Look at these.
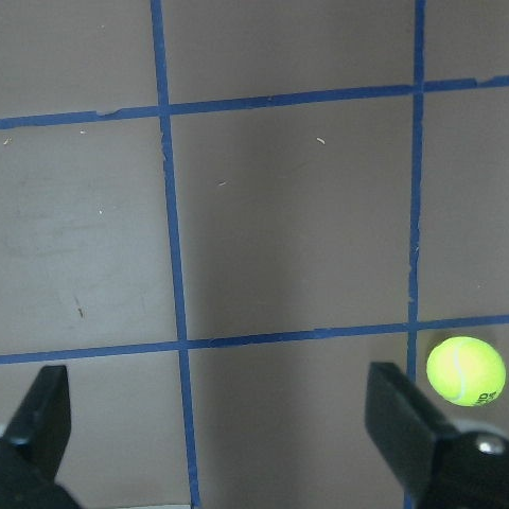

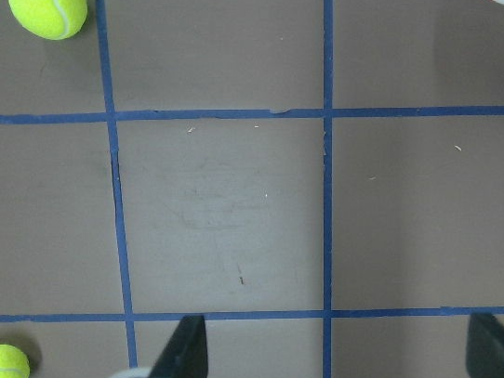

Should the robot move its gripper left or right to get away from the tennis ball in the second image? Right
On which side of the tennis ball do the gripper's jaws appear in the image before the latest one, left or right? Left
